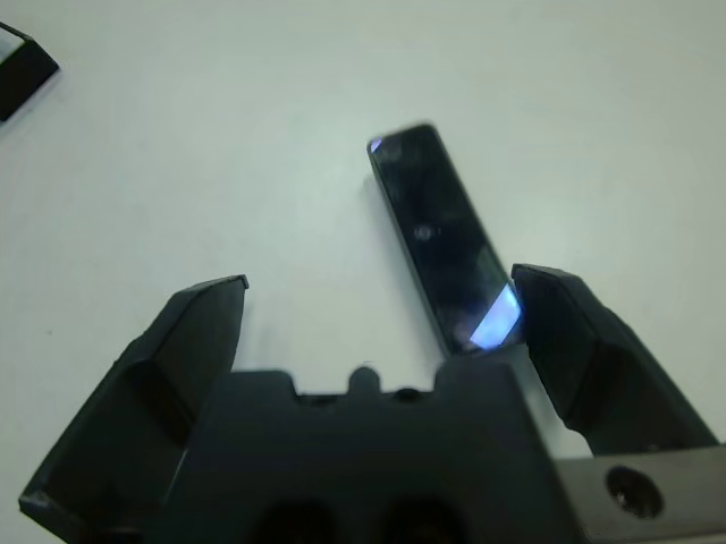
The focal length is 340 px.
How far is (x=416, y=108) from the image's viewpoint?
0.165 meters

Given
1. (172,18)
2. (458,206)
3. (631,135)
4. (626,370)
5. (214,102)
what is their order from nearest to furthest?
(626,370), (458,206), (631,135), (214,102), (172,18)

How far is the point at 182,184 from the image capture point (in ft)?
0.543

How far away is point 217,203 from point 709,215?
0.210m

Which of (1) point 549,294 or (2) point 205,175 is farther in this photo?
(2) point 205,175

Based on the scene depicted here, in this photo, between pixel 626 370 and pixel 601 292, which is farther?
pixel 601 292

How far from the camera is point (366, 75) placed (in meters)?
0.177

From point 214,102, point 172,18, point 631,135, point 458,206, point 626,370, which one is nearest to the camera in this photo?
point 626,370

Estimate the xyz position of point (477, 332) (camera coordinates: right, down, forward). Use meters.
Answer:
(0.033, 0.013, 0.108)

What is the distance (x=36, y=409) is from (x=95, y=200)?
3.98 inches

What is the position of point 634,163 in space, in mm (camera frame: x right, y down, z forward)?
(111, -54, 142)

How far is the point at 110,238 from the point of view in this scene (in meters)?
0.159

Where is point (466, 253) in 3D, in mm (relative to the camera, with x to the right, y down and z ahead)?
(32, -13, 117)

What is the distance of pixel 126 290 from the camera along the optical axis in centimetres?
14.9

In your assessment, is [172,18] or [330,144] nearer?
[330,144]

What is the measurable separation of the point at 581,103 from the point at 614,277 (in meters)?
0.087

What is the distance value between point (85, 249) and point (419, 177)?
159mm

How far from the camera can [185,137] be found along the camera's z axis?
176 millimetres

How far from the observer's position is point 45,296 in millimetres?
152

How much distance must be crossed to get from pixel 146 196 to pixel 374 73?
0.132m

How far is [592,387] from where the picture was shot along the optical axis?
0.258 ft

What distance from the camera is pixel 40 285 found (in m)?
0.155

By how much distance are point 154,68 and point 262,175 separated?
0.382 ft
